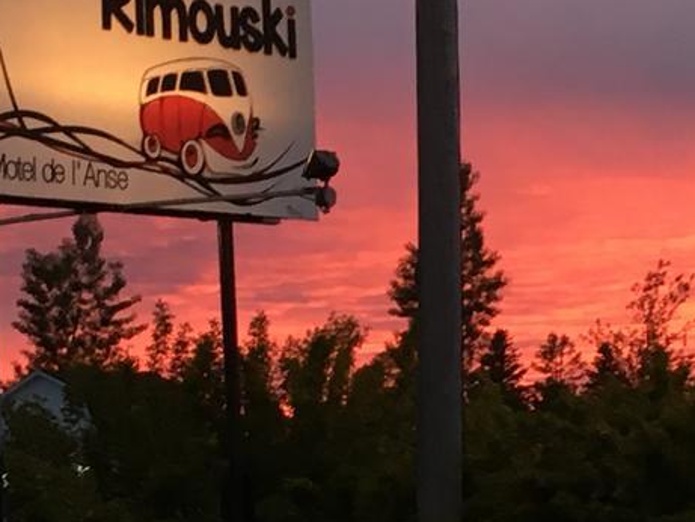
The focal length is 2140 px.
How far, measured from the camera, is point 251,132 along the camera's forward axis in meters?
16.4

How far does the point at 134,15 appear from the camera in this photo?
15.5 meters

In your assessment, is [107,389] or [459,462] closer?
[459,462]

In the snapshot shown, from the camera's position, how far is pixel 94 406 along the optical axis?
53.2 ft

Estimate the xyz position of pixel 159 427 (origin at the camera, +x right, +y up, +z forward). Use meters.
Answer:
(-1.40, -1.24, 16.10)

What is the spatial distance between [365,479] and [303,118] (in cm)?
316

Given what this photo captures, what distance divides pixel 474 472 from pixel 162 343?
41120 mm

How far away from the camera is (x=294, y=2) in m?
16.8

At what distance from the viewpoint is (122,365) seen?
16427 millimetres

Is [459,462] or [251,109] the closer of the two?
[459,462]

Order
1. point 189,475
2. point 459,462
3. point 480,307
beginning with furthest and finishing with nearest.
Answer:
point 480,307
point 189,475
point 459,462

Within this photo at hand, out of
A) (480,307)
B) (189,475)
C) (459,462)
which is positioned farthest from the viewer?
(480,307)

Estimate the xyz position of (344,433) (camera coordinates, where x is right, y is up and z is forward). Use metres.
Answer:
(-0.02, -1.30, 16.24)

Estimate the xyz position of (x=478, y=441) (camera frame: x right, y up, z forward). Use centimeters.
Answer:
(84, -115, 1373)

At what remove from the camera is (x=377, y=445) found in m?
15.9

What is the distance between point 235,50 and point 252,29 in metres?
0.24

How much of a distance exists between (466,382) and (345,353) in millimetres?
960

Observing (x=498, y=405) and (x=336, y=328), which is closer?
(x=498, y=405)

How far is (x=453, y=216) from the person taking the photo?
1338cm

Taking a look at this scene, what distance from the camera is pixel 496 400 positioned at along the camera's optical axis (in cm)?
1437

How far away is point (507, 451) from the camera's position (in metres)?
13.5

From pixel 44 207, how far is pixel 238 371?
6.04 ft

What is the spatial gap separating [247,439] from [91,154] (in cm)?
265
